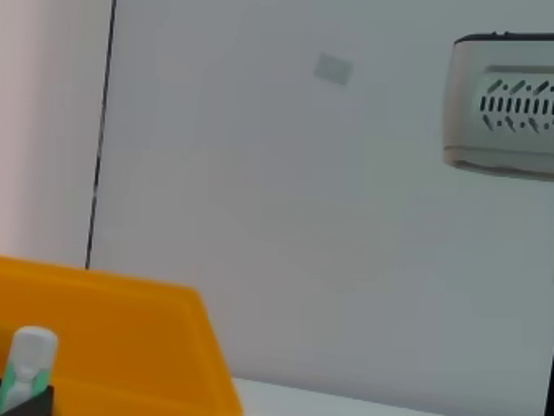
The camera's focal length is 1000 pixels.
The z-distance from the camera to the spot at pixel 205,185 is 82.6 cm.
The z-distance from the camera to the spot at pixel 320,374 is 80.7 cm.
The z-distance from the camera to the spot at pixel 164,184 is 83.7 cm.
